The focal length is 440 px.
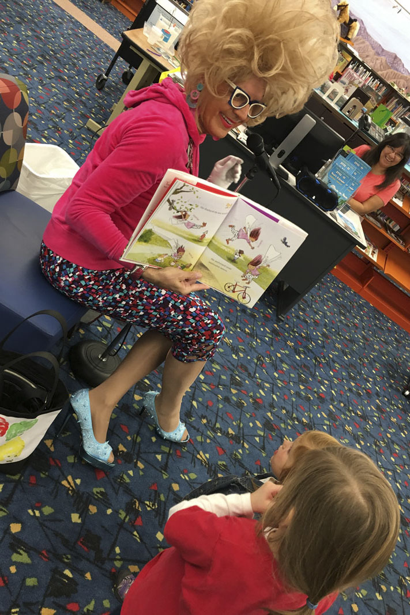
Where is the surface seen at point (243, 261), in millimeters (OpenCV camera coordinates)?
(124, -148, 1419)

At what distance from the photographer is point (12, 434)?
3.88 feet

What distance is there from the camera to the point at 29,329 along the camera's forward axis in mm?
1289

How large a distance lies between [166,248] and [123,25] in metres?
7.23

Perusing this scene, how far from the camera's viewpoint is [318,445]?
109 centimetres

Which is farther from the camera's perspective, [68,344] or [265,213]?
[68,344]

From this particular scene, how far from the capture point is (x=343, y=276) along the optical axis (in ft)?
16.2

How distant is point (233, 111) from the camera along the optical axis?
1240 millimetres

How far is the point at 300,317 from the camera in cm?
369

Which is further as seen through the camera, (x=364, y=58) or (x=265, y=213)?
(x=364, y=58)

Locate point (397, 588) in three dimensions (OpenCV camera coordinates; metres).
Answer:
(0.93, 1.36, 2.10)

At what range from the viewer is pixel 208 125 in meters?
1.27

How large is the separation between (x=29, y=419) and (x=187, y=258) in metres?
0.64

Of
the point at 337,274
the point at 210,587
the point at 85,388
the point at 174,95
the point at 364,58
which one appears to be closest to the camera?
the point at 210,587

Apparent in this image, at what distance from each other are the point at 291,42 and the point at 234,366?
180 centimetres

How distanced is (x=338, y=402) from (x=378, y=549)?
2.32m

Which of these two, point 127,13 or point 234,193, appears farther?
point 127,13

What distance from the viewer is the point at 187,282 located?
4.58ft

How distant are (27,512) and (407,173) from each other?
5.12m

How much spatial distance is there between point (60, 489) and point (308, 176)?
244 centimetres

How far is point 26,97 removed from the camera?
1523 mm

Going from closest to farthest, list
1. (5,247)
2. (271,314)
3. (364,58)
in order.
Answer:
1. (5,247)
2. (271,314)
3. (364,58)

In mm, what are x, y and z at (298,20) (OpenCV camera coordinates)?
(239, -731, 1109)
